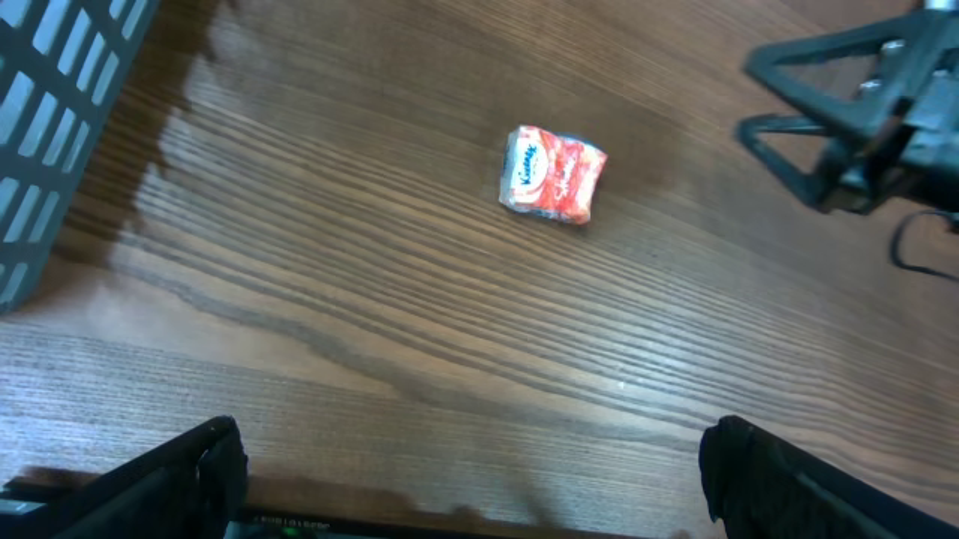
the package at (555, 163) range from camera (millimetres) = 335
the package at (555, 163) aperture needed (millimetres) = 67
